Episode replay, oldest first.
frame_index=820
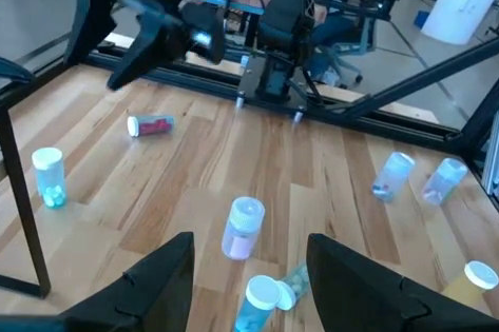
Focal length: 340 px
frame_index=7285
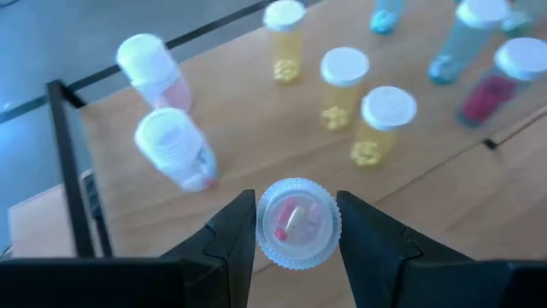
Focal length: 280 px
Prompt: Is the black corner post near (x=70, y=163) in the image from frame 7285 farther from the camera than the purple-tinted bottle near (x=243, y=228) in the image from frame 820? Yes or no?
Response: No

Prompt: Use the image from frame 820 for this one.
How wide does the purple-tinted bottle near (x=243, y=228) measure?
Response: 3.3 centimetres

